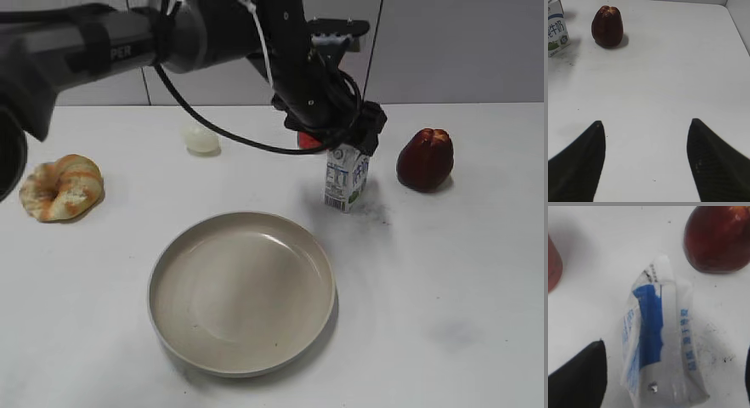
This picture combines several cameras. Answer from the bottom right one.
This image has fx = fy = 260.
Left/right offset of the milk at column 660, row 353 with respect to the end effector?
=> Left 8 millimeters.
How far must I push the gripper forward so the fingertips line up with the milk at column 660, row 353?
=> Approx. 7 millimeters.
